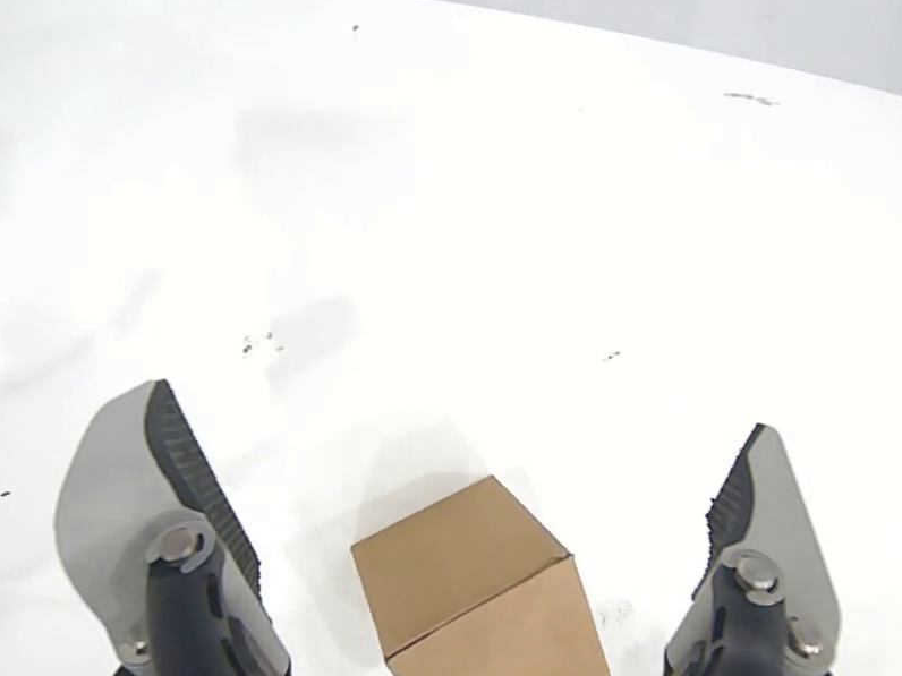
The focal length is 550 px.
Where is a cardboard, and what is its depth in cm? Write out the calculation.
Position in the image: (474, 596)
Edge pixels: (391, 670), (578, 575)
Size in the image = √((578 − 391)² + (670 − 575)²) = 210 px
Physical size ≈ 7.9 cm
Distance = focal length × physical size / size in the image = 550 × 7.9 / 210 = 20.7 cm
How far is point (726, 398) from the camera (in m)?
0.319
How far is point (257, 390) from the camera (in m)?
0.230
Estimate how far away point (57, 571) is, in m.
0.223
